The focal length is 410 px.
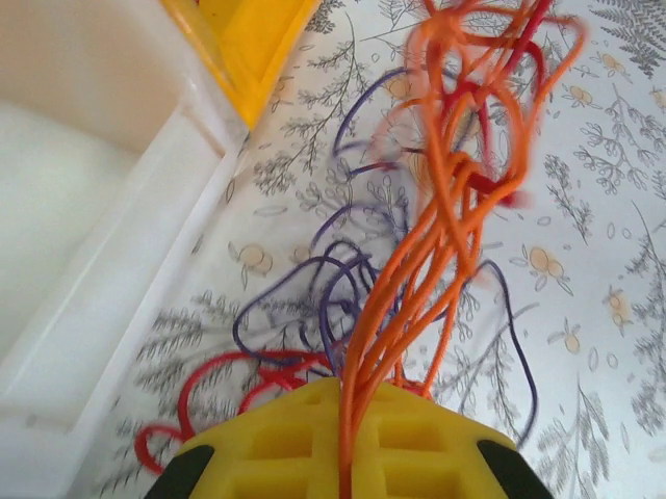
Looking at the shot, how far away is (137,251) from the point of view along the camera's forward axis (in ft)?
0.37

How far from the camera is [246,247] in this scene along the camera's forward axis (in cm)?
16.2

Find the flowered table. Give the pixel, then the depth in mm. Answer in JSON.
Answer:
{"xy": [583, 312], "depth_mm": 197}

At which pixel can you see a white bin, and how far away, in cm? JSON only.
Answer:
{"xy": [94, 239], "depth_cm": 10.4}

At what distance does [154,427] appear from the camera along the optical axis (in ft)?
0.43

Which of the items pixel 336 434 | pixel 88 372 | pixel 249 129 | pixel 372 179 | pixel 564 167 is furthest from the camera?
pixel 564 167

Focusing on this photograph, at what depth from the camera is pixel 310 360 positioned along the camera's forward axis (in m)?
0.15

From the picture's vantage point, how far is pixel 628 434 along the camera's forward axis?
0.582 feet

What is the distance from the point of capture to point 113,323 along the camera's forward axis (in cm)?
10.5

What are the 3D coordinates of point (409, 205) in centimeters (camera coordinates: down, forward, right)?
(-2.1, 19.2, 3.4)

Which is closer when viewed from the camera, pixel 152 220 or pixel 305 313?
pixel 152 220

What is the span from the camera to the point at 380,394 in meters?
0.08

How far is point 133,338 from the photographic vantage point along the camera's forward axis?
10.9 centimetres

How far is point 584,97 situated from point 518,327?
0.592ft

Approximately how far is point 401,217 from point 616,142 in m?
0.17

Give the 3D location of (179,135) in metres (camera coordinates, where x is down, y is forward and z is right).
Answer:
(-0.035, 0.123, -0.048)

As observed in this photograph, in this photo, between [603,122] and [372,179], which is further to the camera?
[603,122]

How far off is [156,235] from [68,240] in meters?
0.05

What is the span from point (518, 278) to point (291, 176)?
0.386 ft
